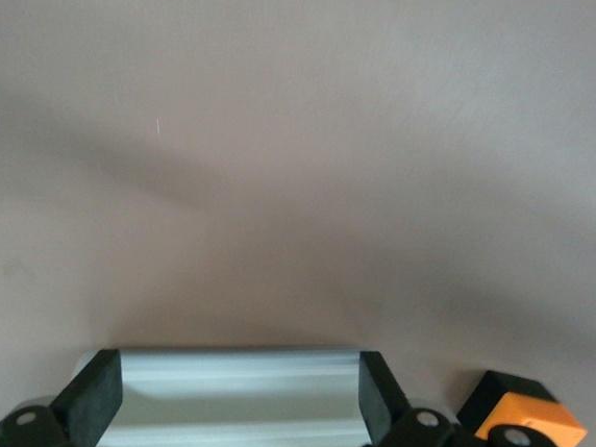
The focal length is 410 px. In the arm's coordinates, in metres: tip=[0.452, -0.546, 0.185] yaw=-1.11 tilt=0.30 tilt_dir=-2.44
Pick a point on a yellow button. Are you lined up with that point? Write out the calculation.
Yellow button: pixel (541, 415)
Spot straight below the gripper: (235, 211)
Gap right in the image ≈ 0.288 m
Gap up in the image ≈ -0.209 m
Image right, in the arm's axes = (cos(yaw), sin(yaw)) = (cos(-1.11), sin(-1.11)) = (0.445, -0.896)
Image up, in the arm's axes = (-sin(yaw), cos(yaw)) = (0.896, 0.445)
Move = gap right * image right + gap up * image up = 0.288 * (0.445, -0.896) + (-0.209) * (0.896, 0.445) = (-0.059, -0.351) m
New position = tip + move = (0.452, -0.546) + (-0.059, -0.351) = (0.393, -0.897) m
Distance to move = sqrt((-0.059)^2 + (-0.351)^2) = 0.356 m
Lined up (within 0.02 m)? 0.356 >= 0.02, so no
